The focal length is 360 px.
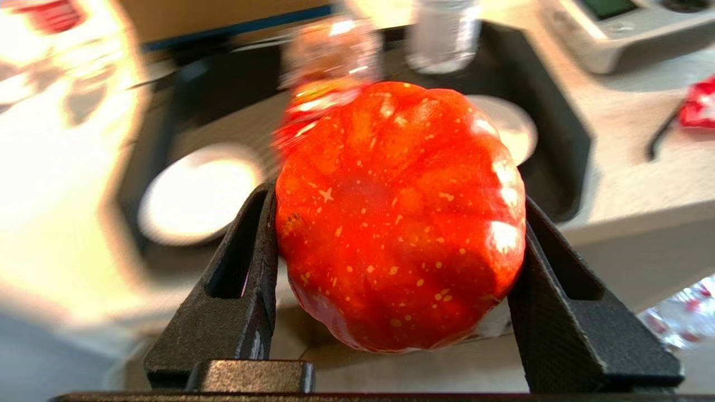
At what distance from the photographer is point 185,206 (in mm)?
353

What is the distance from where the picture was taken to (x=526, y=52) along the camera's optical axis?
389mm

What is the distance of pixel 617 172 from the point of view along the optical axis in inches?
12.92

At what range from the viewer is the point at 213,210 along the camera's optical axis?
347 millimetres

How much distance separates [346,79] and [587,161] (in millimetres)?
235

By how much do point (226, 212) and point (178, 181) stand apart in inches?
2.85

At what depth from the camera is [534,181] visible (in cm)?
33.5

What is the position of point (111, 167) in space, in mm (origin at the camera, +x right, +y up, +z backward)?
(-278, 39, -410)

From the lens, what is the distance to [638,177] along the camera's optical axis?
0.325 meters

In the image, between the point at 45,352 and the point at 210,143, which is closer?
the point at 45,352

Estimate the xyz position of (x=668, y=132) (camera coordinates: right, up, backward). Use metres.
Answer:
(0.306, 0.068, -0.352)

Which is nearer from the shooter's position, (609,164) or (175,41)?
(609,164)

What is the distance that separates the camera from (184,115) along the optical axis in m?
0.433

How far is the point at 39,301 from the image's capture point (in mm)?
318

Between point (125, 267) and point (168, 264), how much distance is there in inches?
1.63

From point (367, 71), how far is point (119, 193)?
0.272 metres

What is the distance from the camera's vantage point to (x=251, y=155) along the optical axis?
1.260 ft

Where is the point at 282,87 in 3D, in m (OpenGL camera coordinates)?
(-0.090, 0.139, -0.439)

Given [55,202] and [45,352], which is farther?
[55,202]

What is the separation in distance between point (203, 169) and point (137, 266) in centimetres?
11.3

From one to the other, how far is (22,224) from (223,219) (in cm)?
22.5
